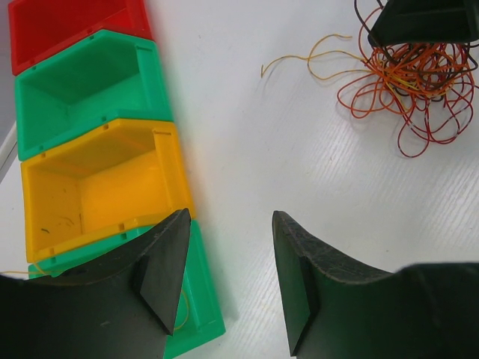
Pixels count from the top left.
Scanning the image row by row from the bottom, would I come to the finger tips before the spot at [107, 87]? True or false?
True.
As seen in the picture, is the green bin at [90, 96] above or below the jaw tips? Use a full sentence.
The green bin at [90, 96] appears above the jaw tips in the picture.
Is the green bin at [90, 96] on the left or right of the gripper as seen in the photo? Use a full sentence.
For alignment with the green bin at [90, 96], the direction of travel is left.
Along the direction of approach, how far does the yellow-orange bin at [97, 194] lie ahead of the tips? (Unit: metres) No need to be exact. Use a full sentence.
The forward offset of the yellow-orange bin at [97, 194] from the gripper's fingertips along the tool axis is 0.15 metres.
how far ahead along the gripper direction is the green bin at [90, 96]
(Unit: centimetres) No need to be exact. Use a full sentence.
The forward offset of the green bin at [90, 96] from the gripper's fingertips along the tool axis is 29 centimetres.
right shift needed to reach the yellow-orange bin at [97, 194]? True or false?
false
